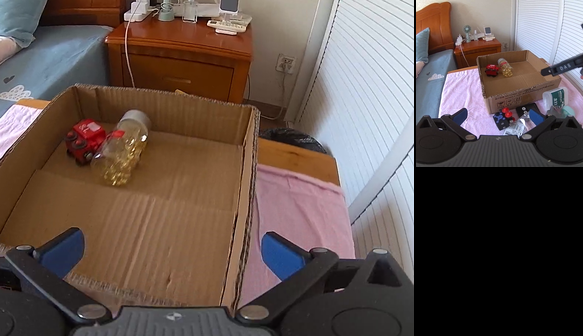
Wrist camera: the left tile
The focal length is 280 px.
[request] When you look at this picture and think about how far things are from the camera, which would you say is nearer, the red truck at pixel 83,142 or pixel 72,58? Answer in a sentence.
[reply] Of the two, the red truck at pixel 83,142 and pixel 72,58, the one nearest the camera is the red truck at pixel 83,142.
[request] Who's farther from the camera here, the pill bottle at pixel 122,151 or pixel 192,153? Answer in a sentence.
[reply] Ranking the pill bottle at pixel 122,151 and pixel 192,153 by depth, the farther comes out as pixel 192,153.
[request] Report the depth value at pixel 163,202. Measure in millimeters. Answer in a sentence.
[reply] Pixel 163,202 sits 289 mm from the camera.
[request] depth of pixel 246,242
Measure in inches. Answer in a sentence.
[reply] The estimated depth of pixel 246,242 from the camera is 7.9 in.
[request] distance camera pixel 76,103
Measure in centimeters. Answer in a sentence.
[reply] The distance from the camera to pixel 76,103 is 35.1 cm.
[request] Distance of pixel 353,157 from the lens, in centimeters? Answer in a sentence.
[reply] Pixel 353,157 is at a depth of 72.9 cm.
